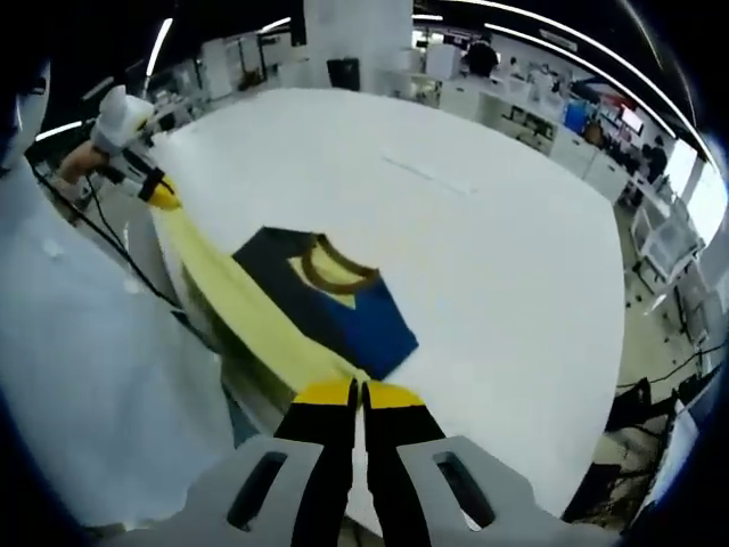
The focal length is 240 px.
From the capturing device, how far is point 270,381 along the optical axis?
27.2cm

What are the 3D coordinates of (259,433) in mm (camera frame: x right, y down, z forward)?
(-123, 196, 230)

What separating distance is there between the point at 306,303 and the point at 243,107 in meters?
1.561

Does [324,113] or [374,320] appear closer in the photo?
[374,320]

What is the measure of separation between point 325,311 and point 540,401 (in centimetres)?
33.9

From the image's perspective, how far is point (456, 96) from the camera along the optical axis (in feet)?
5.640

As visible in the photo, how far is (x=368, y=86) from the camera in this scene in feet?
7.324

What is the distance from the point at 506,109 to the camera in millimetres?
2957

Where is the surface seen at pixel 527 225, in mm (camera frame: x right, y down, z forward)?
(368, -107, 428)

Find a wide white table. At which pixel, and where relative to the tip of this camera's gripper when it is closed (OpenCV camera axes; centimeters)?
(501, 228), offset (27.4, -14.7, 29.3)

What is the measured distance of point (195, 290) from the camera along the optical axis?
357 mm

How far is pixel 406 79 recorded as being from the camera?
7.354 ft

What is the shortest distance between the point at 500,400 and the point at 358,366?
195 mm

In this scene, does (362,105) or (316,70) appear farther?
(316,70)

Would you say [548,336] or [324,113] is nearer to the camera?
[548,336]

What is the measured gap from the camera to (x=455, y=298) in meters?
0.337

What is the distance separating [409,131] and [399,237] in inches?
20.38

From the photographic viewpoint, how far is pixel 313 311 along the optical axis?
330mm
